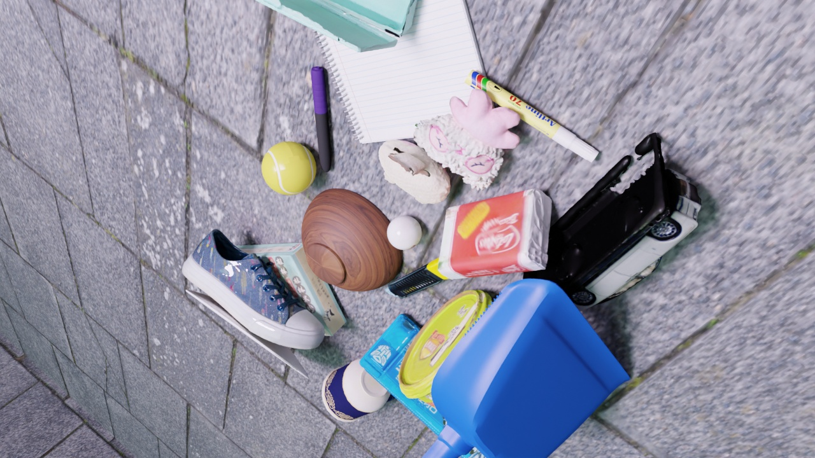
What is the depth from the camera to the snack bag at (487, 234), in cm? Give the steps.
Opposite edges: (442, 236), (549, 236)
True span across the line of sight ~ 10.6 cm
Span in the image = 549 - 442 = 107 px
Focal length ~ 580 px
Distance from the camera = focal length * true span / span in the image = 580 * 10.6 / 107 = 57.5 cm
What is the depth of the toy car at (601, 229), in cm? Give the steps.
Opposite edges: (523, 277), (661, 145)
True span across the line of sight ~ 16.8 cm
Span in the image = sqrt((661 - 523)**2 + (277 - 145)**2) = 191 px
Distance from the camera = focal length * true span / span in the image = 580 * 16.8 / 191 = 51.0 cm
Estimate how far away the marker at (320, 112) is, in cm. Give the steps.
Opposite edges: (318, 66), (325, 172)
True span across the line of sight ~ 12.3 cm
Span in the image = sqrt((325 - 318)**2 + (172 - 66)**2) = 106 px
Distance from the camera = focal length * true span / span in the image = 580 * 12.3 / 106 = 67.3 cm
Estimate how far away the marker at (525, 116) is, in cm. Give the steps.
Opposite edges: (468, 75), (596, 157)
True span across the line of sight ~ 13.5 cm
Span in the image = sqrt((596 - 468)**2 + (157 - 75)**2) = 152 px
Distance from the camera = focal length * true span / span in the image = 580 * 13.5 / 152 = 51.5 cm
